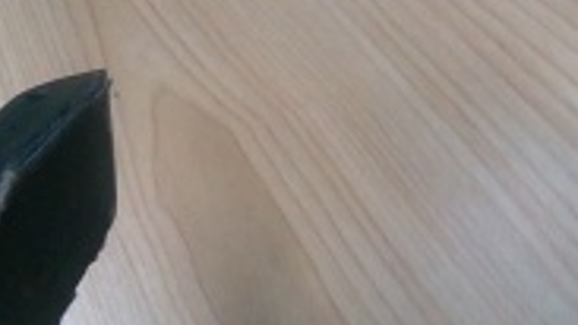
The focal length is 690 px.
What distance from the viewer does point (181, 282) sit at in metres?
0.148

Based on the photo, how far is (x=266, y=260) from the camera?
148mm

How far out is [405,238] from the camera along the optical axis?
148mm

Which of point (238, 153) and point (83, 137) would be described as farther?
point (238, 153)

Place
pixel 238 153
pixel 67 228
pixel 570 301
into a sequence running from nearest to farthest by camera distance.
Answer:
pixel 67 228 → pixel 570 301 → pixel 238 153

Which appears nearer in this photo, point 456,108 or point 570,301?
point 570,301

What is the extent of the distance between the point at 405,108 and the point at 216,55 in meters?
0.052

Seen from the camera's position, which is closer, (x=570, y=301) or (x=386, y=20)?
(x=570, y=301)

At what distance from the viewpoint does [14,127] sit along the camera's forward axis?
80mm

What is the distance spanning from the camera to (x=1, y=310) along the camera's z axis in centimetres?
7.1

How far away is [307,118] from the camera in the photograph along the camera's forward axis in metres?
0.167

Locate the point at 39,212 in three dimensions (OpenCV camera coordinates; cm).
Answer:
(-2.7, 0.5, 7.7)

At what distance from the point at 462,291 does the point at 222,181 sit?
0.190ft

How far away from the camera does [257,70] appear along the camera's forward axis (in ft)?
0.581

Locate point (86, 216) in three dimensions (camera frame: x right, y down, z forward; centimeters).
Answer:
(-2.6, 0.7, 9.0)

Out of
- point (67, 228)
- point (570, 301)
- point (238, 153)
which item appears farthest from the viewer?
point (238, 153)

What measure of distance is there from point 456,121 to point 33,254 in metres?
0.111

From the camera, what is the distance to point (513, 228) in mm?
146

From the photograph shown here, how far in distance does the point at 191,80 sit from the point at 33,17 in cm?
5.6

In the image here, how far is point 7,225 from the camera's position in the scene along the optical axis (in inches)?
2.77

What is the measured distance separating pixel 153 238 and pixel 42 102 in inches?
2.80

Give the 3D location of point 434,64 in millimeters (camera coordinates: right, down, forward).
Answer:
(37, -25, 172)

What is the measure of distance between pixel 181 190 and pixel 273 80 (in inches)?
1.47
